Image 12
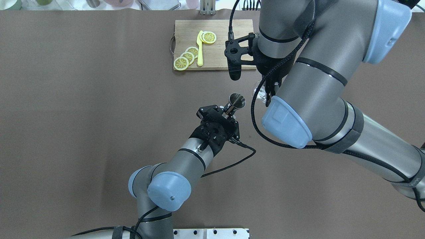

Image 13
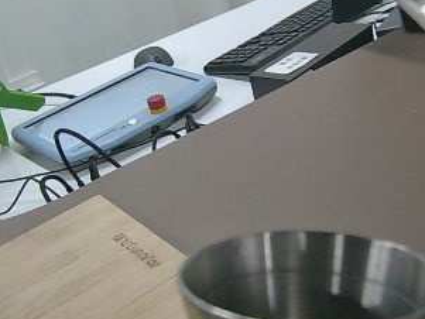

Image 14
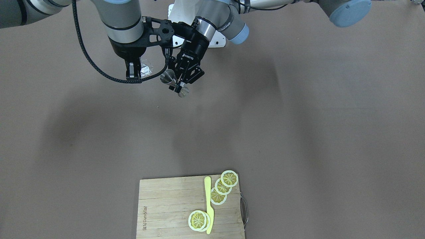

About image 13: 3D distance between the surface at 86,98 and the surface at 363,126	62.9 centimeters
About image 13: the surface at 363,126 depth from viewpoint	68.0 centimeters
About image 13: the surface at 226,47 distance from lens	133.0 centimeters
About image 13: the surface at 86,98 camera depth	117.5 centimeters
